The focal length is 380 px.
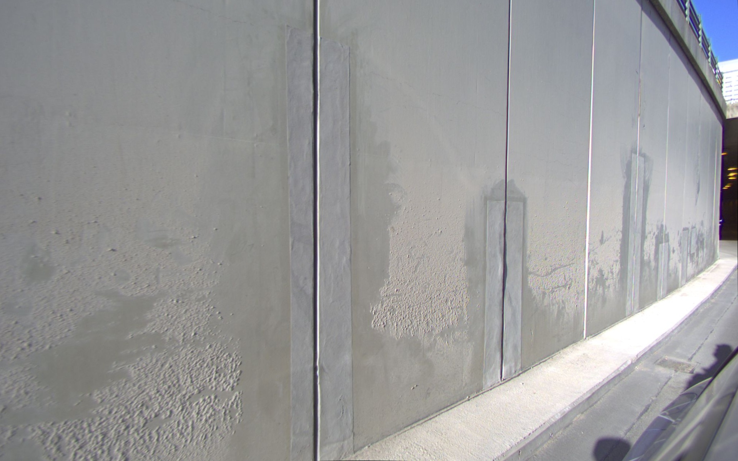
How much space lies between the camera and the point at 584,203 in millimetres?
4584

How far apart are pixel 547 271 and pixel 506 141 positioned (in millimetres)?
1482

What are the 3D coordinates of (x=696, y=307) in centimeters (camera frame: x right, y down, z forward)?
(564, 134, 648)

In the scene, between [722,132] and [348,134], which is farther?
[722,132]

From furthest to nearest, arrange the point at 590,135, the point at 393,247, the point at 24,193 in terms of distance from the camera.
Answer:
the point at 590,135
the point at 393,247
the point at 24,193

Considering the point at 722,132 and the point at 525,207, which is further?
the point at 722,132

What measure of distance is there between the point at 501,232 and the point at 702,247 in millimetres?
10575

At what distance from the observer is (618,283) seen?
5.47 metres

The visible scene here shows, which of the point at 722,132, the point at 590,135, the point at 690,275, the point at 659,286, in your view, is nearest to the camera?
the point at 590,135

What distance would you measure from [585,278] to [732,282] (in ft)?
26.9

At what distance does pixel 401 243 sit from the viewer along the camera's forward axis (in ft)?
8.27

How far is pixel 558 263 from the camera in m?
4.15

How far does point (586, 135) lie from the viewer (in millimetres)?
4535

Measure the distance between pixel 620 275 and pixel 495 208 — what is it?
347 cm

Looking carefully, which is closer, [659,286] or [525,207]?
[525,207]

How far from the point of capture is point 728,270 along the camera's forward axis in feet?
36.0

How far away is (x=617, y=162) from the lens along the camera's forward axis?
5169 mm

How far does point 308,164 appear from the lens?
198cm

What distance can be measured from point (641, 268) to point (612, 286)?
56.0 inches

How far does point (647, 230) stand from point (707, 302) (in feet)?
7.47

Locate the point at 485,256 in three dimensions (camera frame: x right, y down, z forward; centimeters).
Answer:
(101, 25, 318)

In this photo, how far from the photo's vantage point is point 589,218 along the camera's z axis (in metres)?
4.66

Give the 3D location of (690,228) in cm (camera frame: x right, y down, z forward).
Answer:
(771, 6, 901)
